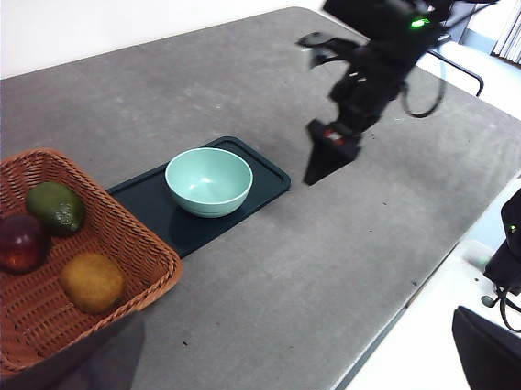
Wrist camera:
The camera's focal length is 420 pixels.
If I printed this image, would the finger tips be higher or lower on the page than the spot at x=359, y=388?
In the image, the finger tips appear higher than the spot at x=359, y=388.
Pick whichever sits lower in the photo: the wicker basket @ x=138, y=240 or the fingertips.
In the photo, the fingertips appear lower than the wicker basket @ x=138, y=240.
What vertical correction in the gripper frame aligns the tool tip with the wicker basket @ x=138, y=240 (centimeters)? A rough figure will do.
The gripper should go 13cm down.
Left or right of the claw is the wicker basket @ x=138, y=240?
Left, as far as I can tell.
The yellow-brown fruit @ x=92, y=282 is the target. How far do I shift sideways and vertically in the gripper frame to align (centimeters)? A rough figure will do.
Go 22cm left and 15cm down.
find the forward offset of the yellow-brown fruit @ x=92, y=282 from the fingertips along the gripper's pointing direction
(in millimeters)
About 293mm along the axis.
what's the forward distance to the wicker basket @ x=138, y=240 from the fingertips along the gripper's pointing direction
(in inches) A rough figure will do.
Around 14in forward.
